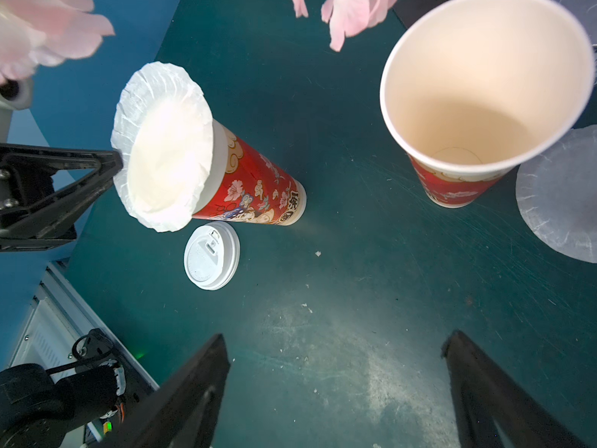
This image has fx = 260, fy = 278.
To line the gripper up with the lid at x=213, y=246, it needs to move 164 mm left.
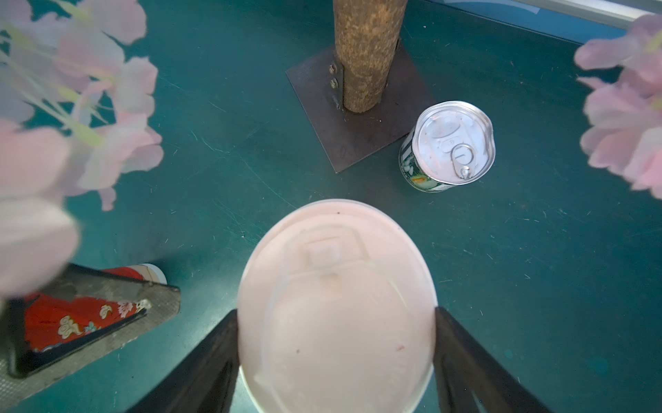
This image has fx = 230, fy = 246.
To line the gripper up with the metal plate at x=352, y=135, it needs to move 26 mm right.
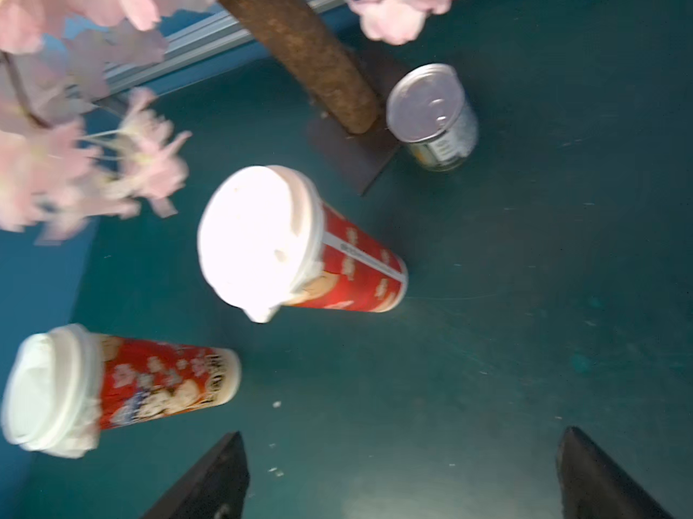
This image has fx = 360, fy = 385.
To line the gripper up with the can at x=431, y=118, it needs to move 34 mm right.
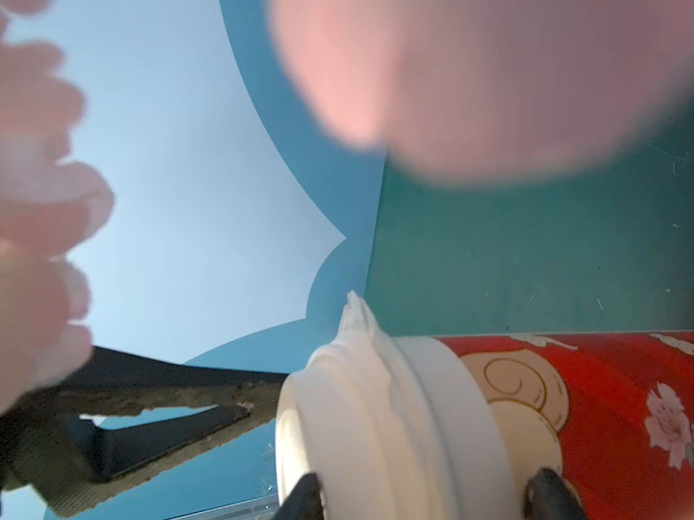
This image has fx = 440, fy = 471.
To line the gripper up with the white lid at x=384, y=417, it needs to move 7 mm left.
